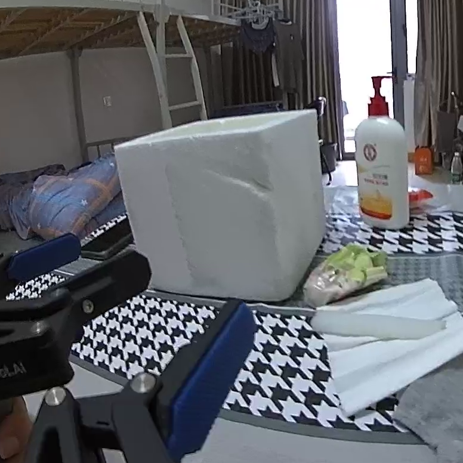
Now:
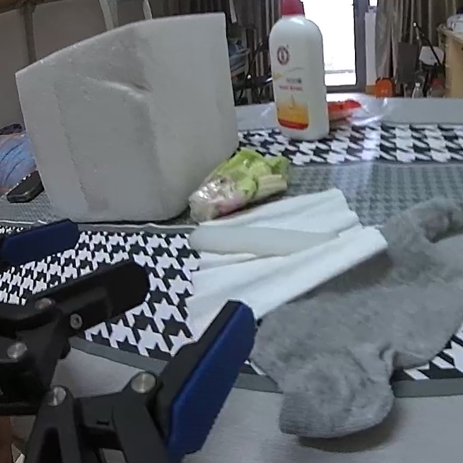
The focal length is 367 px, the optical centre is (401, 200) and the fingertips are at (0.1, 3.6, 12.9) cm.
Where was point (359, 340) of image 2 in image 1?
out of view
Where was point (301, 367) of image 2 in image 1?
[439, 424]
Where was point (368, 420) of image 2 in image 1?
out of view
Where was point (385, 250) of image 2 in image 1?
out of view
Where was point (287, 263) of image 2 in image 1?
[416, 347]
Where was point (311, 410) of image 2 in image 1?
[462, 451]
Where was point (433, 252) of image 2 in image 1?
out of view
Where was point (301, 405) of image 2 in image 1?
[451, 449]
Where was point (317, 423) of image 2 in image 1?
out of view
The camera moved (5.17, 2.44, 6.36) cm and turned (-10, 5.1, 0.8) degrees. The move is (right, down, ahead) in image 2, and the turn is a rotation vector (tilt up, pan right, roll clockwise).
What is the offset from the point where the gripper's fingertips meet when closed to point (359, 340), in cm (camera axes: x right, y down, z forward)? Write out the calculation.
Match in image 1: out of view, so can't triangulate
Depth by eye ≈ 16.3 cm
Right of the camera ≈ -2.0 cm
Down from the camera ≈ 6.5 cm
Offset = (right, down, depth) − fingertips = (-2.0, 6.5, 16.3) − (0.1, 3.6, 12.9) = (-2.1, 2.9, 3.4) cm
Between the fingers? no
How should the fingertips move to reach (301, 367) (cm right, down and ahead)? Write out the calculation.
Match in image 1: (439, 424)
Lens distortion: too large to triangulate
Depth by eye ≈ 14.7 cm
Right of the camera ≈ -4.5 cm
Down from the camera ≈ 7.4 cm
Offset = (right, down, depth) − fingertips = (-4.5, 7.4, 14.7) − (0.1, 3.6, 12.9) = (-4.6, 3.8, 1.8) cm
Between the fingers? no
